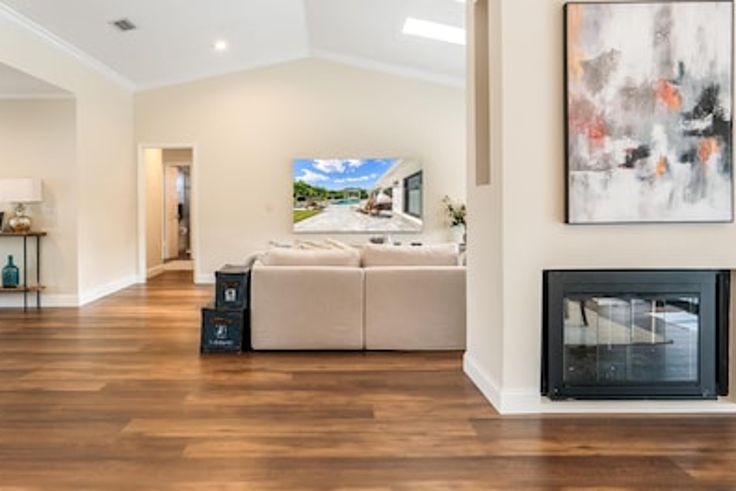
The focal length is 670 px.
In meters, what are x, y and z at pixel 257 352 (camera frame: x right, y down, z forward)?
(-0.87, 0.83, 5.25)

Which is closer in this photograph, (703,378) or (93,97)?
(703,378)

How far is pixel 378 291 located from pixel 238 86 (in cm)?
529

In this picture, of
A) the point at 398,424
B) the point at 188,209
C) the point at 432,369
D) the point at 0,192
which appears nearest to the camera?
the point at 398,424

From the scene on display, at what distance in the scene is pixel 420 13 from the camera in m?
6.91

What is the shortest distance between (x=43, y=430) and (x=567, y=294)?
2814 millimetres

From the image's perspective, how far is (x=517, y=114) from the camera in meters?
3.64

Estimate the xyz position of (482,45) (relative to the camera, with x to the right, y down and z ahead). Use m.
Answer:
(0.73, -1.28, 4.31)

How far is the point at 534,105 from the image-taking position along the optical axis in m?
3.65

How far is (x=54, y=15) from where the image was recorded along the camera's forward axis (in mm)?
6015

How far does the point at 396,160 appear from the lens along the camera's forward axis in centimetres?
953

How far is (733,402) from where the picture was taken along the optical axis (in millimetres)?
3825

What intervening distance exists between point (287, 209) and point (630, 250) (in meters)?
6.36

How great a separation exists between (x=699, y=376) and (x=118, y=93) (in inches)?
302

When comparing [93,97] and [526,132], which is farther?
[93,97]

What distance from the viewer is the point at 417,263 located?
541 centimetres

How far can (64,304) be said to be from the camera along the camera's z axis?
7.53m

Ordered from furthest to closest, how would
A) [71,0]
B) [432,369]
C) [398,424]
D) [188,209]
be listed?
[188,209], [71,0], [432,369], [398,424]

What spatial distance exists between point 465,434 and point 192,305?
478 centimetres

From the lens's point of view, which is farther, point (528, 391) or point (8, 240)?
point (8, 240)

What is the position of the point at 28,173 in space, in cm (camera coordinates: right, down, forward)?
(-388, -82, 746)

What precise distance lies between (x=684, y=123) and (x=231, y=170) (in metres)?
6.90

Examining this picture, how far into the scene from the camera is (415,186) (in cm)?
951
